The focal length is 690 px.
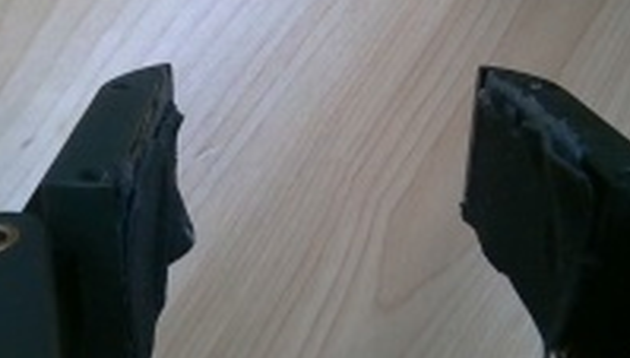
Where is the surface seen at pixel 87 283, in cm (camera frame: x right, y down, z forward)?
(-2.5, 1.1, 7.5)

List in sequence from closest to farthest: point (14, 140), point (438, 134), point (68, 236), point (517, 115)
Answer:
point (68, 236), point (517, 115), point (14, 140), point (438, 134)

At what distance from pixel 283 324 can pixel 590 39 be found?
0.408 ft

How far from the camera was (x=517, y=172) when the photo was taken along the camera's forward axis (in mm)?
93

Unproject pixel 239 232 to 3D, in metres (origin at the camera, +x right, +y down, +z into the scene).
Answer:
(-0.019, 0.013, 0.172)

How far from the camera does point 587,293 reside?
7.9 centimetres

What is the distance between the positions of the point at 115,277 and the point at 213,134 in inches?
4.10

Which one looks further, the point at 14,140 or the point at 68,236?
the point at 14,140

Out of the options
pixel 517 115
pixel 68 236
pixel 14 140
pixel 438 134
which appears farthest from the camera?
pixel 438 134

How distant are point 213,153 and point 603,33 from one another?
0.12 m

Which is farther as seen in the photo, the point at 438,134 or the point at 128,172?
the point at 438,134

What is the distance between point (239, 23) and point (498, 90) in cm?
10.4

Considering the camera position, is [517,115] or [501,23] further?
[501,23]

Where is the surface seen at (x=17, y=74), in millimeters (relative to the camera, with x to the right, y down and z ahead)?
(-76, -27, 169)

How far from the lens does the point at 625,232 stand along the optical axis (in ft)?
0.25

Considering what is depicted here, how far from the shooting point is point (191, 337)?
0.16 m

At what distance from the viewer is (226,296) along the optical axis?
0.549ft

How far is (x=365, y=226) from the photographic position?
0.18 m

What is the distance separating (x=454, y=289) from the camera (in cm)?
18.0

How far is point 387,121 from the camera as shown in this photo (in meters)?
0.19

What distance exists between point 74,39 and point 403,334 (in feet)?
0.37

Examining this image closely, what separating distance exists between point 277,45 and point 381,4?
3.4 centimetres

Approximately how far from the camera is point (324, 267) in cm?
17.4
